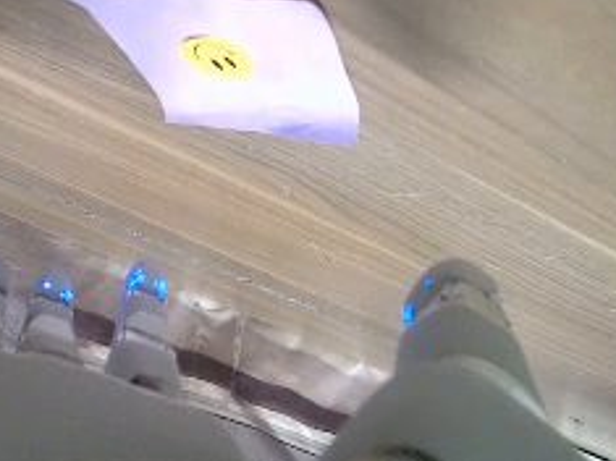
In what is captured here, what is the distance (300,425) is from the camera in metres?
0.900

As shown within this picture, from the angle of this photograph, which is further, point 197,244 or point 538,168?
point 197,244

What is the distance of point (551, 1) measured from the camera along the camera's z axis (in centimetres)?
14.0

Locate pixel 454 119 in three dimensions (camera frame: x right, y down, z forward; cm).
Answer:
(3.9, -3.1, 19.4)

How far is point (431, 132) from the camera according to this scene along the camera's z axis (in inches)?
8.08

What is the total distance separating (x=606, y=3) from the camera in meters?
0.138

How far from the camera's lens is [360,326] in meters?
0.635

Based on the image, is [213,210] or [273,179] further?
[213,210]

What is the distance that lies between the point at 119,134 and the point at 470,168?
155 millimetres

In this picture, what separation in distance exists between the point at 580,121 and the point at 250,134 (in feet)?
0.354

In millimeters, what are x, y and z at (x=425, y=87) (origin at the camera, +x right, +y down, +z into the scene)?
(29, -37, 180)

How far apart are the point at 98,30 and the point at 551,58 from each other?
0.416 feet

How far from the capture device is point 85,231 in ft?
2.026

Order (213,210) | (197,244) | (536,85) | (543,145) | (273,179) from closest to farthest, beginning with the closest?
1. (536,85)
2. (543,145)
3. (273,179)
4. (213,210)
5. (197,244)

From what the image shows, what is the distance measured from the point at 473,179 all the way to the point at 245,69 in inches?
3.60

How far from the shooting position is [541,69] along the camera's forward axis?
164 millimetres

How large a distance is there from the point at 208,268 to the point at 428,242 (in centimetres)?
32.0

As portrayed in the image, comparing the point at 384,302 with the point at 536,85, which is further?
the point at 384,302

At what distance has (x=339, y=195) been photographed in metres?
0.280

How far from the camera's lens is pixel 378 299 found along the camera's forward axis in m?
0.486

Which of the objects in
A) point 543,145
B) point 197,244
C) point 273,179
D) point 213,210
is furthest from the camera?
point 197,244

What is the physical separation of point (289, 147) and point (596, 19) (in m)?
0.120

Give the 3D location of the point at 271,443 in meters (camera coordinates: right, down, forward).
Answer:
(-0.059, 0.281, 0.862)
